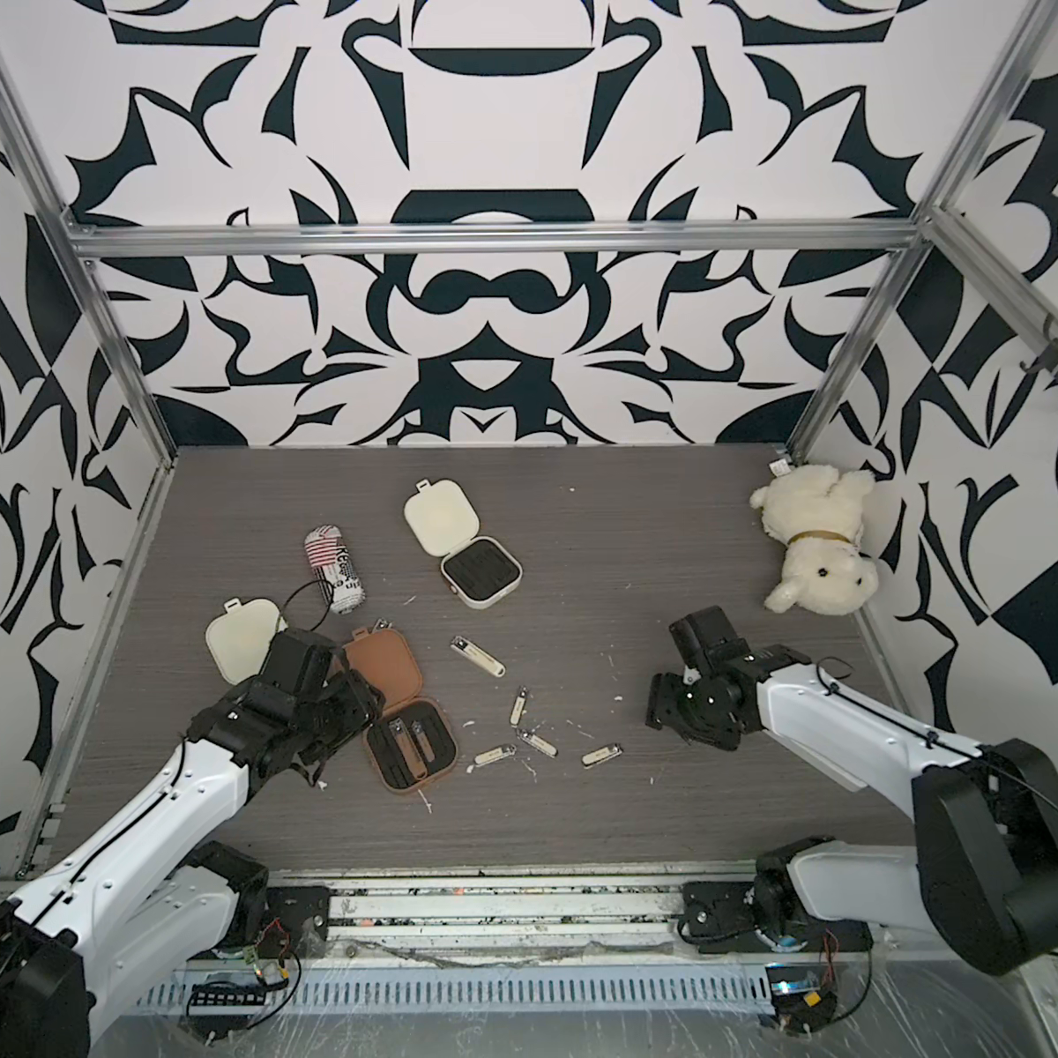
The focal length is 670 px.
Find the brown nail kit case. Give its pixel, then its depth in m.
(411, 748), 0.867 m
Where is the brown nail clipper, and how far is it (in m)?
(397, 726), 0.882 m
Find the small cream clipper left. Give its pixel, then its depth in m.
(498, 753), 0.878 m
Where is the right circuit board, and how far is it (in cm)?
(801, 1006), 72.1 cm
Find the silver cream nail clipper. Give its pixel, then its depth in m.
(477, 655), 0.964 m
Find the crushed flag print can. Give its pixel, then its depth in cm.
(324, 548), 105.0 cm
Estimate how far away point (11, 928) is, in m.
0.43
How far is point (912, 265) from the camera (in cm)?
96.7
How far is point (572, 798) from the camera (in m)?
0.86
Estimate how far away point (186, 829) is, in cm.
51.5
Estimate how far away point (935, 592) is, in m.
0.93
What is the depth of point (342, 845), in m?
0.82
